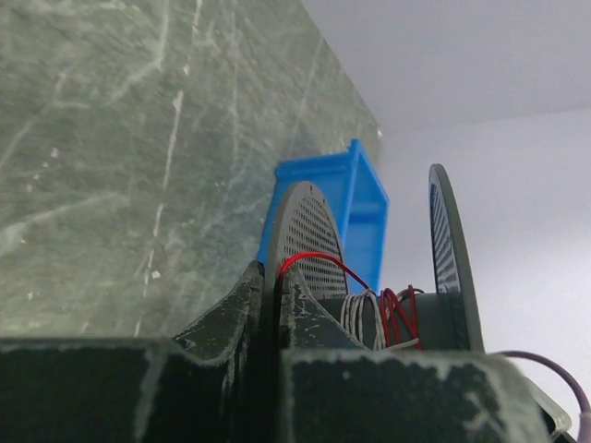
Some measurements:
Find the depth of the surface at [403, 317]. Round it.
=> 0.17 metres.
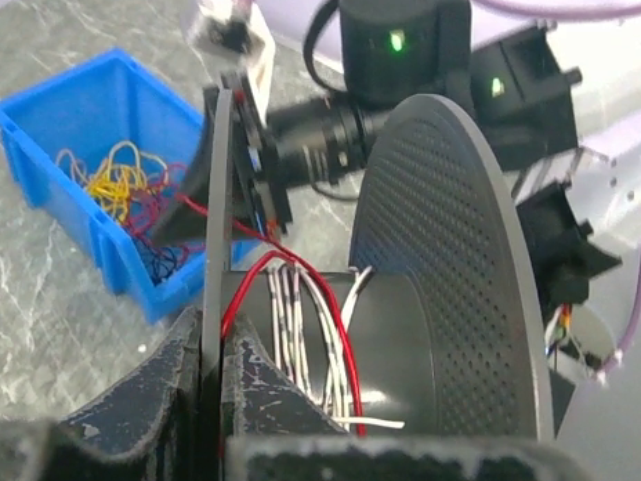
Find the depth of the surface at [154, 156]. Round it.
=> 0.64 metres.
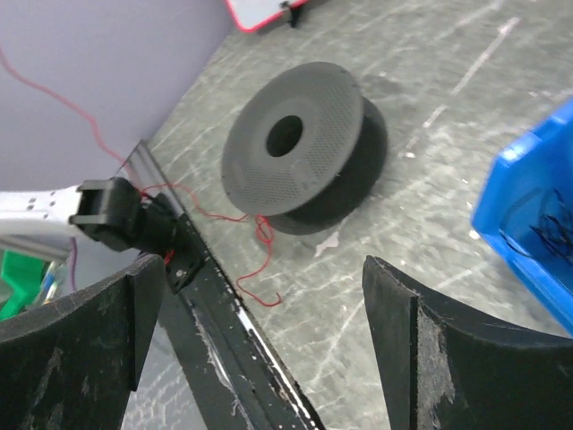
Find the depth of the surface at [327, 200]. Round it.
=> 0.42 metres.
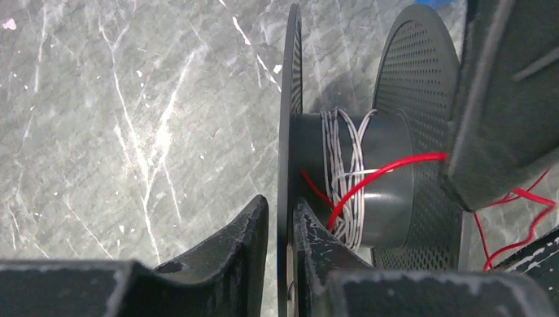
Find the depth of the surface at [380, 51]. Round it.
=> 0.31 metres.
